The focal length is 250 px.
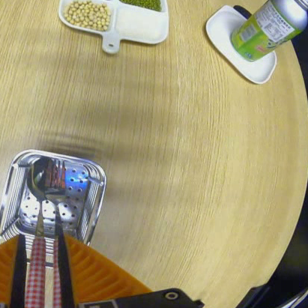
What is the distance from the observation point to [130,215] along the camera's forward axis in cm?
27.9

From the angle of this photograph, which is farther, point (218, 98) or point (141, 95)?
point (218, 98)

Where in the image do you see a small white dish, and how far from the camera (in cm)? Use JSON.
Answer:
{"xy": [226, 37], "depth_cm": 33.8}

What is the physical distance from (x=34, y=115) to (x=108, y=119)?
85mm

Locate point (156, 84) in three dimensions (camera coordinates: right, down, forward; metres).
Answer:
(0.008, -0.096, 0.298)

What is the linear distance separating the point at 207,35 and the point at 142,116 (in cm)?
19.2

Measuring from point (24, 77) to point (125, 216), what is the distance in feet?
0.739

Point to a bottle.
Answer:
(271, 25)

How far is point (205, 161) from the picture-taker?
1.023 feet

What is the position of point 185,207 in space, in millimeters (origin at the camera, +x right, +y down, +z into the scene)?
(44, 75, 301)

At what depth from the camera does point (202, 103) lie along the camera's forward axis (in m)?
0.316

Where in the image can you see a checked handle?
(36, 280)

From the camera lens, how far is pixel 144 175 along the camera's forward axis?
0.938 ft

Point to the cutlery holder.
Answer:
[14,205]

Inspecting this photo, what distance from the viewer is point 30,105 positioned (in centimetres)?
24.9

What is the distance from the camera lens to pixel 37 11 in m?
0.257

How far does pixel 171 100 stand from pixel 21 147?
19.2 centimetres

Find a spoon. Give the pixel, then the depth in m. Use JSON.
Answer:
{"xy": [39, 179], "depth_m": 0.223}

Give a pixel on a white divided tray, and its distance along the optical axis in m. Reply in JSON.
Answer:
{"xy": [140, 21], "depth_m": 0.286}

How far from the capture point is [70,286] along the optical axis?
0.276 ft

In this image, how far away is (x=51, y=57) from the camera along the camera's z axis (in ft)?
0.850
